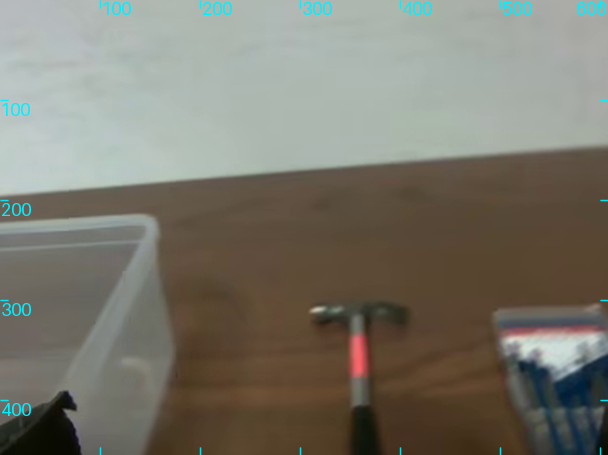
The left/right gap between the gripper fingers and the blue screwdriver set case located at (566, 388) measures 13cm to the right.
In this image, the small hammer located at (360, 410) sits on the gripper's right.
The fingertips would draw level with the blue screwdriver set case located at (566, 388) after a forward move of 18cm.
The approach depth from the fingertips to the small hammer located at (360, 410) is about 17cm.
